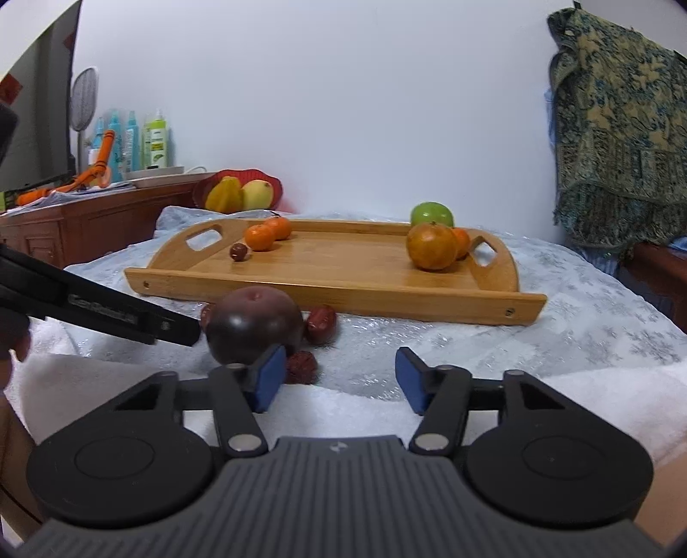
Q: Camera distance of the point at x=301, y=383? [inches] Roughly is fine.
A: 7
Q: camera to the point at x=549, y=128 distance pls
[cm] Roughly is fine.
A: 63
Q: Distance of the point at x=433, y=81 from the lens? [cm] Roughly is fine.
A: 67
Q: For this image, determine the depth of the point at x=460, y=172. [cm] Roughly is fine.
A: 73
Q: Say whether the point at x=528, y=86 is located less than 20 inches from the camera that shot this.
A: Nope
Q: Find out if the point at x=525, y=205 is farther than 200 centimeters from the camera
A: Nope
